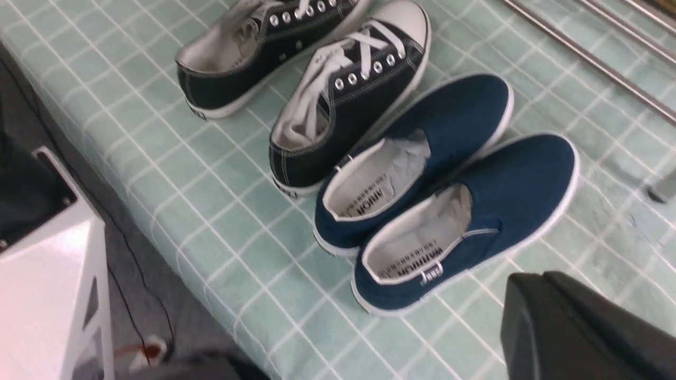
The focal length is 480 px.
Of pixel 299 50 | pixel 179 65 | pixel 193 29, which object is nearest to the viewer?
pixel 179 65

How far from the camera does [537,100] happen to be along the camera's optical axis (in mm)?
558

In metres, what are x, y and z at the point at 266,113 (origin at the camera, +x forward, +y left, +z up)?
(0.552, 0.093, 0.099)

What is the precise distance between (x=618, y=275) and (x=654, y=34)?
12.80 inches

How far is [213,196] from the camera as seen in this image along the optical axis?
0.510m

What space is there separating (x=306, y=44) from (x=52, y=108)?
1.063ft

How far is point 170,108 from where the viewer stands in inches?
21.87

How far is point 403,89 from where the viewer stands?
20.67 inches

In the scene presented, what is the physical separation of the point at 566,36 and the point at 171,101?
48.2 cm

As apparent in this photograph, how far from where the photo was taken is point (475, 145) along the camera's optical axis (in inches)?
18.98

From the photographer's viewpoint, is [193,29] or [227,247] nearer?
[227,247]

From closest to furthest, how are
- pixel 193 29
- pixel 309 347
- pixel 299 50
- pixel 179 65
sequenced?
pixel 309 347, pixel 179 65, pixel 299 50, pixel 193 29

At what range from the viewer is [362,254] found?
0.415m

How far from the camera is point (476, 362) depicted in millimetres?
435

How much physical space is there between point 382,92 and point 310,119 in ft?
0.280

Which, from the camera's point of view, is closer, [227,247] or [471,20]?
[227,247]

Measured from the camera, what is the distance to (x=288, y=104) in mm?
475

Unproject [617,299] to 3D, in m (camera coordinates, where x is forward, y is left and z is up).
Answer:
(0.456, -0.255, -0.096)

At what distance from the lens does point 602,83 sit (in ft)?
1.858

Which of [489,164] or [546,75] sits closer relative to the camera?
[489,164]

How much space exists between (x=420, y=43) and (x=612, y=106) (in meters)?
0.234

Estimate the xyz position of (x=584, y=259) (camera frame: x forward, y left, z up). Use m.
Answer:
(0.474, -0.233, -0.060)

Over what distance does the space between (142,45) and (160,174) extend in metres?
0.185
